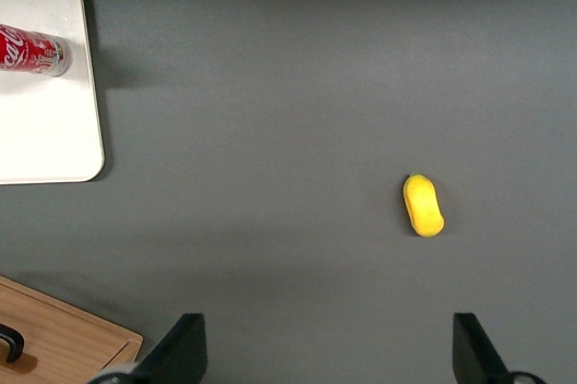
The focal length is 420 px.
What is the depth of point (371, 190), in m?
0.59
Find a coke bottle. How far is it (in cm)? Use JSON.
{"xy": [29, 51], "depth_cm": 48.4}
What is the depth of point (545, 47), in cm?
56.4
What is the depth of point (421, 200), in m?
0.54
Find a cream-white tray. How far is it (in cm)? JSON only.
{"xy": [40, 133], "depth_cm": 57.2}
